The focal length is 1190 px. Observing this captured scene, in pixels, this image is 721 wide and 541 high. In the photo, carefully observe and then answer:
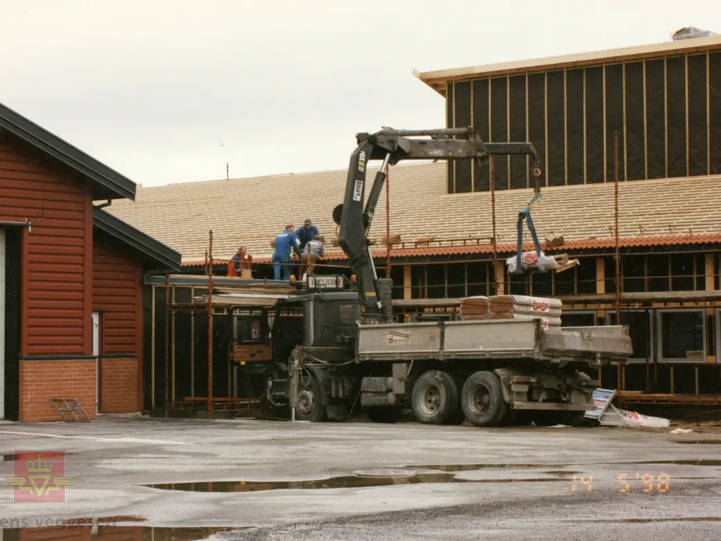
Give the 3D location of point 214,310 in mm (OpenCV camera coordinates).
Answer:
(-3215, 881, 26047)

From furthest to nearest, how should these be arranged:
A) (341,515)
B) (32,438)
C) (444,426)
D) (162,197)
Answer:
(162,197), (444,426), (32,438), (341,515)

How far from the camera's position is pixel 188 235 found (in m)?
35.4

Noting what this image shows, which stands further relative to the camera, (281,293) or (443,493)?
(281,293)

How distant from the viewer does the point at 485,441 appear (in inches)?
638

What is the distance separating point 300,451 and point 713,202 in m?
15.1

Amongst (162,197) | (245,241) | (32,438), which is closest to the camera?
(32,438)

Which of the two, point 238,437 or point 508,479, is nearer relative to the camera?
point 508,479

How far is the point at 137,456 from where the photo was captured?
539 inches

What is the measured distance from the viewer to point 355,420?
23.9 metres

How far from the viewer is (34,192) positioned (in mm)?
21238

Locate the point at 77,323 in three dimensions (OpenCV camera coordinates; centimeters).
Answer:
(-518, 97, 2173)

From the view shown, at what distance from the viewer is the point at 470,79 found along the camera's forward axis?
3242cm

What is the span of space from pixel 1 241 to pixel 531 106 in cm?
1551

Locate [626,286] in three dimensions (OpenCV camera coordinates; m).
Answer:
(5.71, 0.34, 25.51)

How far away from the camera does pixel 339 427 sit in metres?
20.0

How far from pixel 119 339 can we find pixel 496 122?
485 inches

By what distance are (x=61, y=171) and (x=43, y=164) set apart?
373 millimetres

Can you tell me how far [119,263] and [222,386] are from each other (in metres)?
3.78

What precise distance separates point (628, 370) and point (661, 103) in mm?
7844

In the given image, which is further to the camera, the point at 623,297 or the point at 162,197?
the point at 162,197

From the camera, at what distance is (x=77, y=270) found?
2177cm

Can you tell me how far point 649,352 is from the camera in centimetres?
2484
